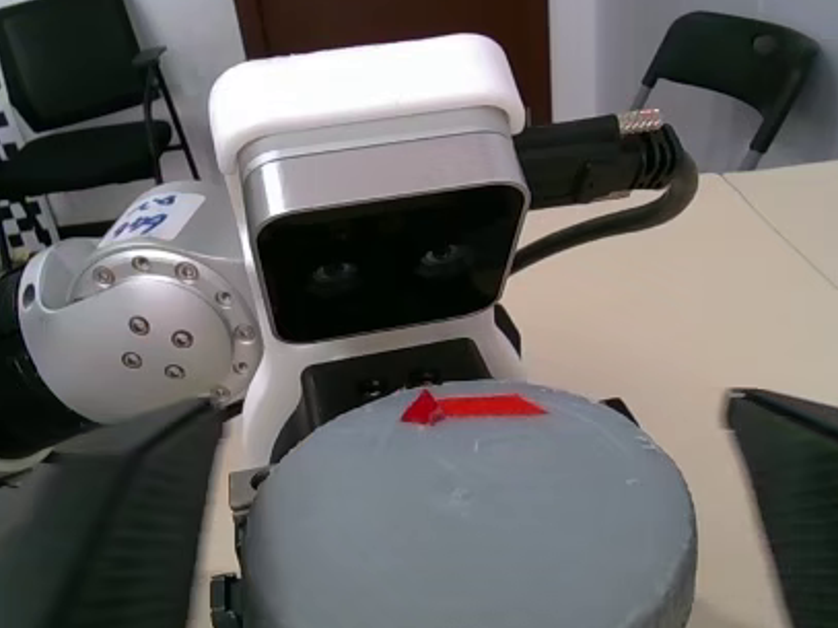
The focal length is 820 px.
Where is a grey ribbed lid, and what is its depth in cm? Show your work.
Location: (472, 583)
Edge pixels: (248, 566), (694, 566)
Apparent size = 694 - 248 = 446 px
True size ≈ 4.4 cm
Distance = focal length · true size / apparent size = 820 · 4.4 / 446 = 8.1 cm
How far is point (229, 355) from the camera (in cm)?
23.1
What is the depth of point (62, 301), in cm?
22.4
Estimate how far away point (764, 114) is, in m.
1.206
